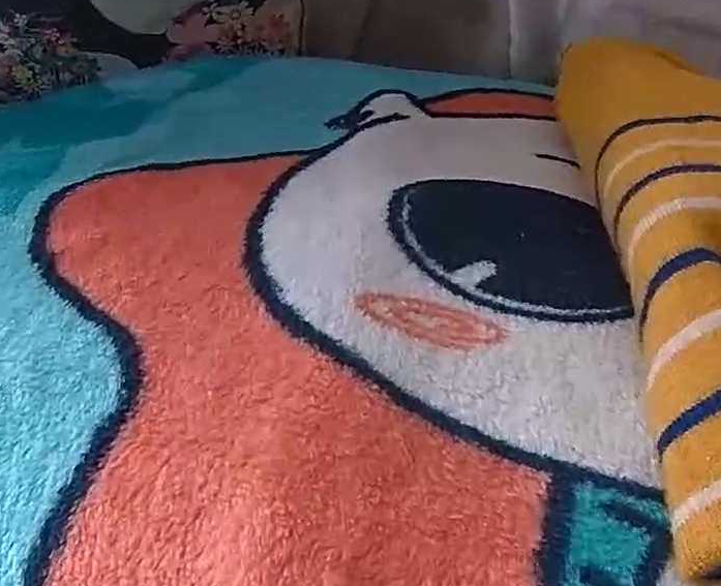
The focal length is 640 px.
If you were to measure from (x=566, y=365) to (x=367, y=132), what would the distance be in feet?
0.56

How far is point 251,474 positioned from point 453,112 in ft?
0.82

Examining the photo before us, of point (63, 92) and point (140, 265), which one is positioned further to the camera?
point (63, 92)

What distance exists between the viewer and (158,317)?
0.21 m

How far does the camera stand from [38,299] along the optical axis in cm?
22.8

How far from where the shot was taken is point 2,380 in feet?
0.64

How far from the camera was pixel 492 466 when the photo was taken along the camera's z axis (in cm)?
16.5

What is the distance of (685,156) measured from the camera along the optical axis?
20.0 centimetres

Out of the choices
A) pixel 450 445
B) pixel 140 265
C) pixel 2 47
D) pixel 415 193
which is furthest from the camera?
pixel 2 47

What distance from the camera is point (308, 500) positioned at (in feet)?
0.51

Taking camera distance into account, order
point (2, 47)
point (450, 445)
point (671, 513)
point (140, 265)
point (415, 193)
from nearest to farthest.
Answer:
point (671, 513)
point (450, 445)
point (140, 265)
point (415, 193)
point (2, 47)

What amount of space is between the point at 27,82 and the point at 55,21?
66mm

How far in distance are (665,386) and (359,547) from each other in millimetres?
93

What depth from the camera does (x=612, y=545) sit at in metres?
0.14

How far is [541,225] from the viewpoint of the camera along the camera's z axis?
25.8cm

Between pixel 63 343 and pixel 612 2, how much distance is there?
1.154 ft

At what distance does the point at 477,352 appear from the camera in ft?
0.66

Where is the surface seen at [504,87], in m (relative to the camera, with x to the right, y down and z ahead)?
(0.086, -0.135, 0.387)

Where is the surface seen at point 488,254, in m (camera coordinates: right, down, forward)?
(0.048, -0.016, 0.242)

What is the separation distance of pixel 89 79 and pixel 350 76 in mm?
174

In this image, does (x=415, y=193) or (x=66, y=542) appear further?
(x=415, y=193)

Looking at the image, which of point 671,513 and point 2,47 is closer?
point 671,513

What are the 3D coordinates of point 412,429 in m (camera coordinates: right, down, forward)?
(0.014, 0.038, 0.175)
